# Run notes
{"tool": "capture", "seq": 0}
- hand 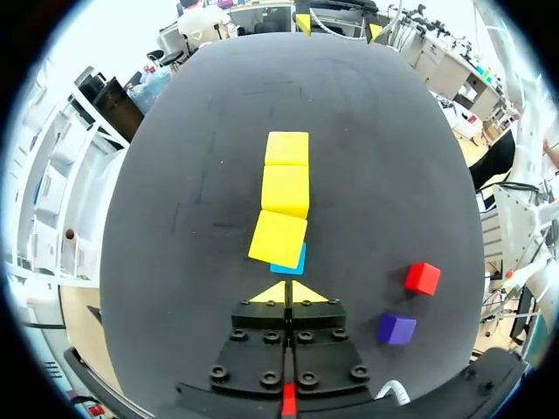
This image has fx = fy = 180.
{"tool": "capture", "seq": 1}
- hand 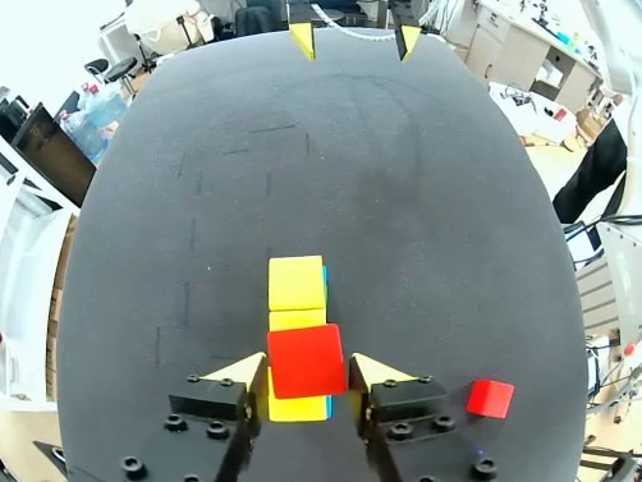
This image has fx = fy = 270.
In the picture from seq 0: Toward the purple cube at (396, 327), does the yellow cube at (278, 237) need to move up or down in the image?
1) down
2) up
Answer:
1
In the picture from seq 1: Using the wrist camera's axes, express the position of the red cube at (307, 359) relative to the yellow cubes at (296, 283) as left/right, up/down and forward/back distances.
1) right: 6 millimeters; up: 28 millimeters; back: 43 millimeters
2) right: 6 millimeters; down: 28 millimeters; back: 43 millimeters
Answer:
2
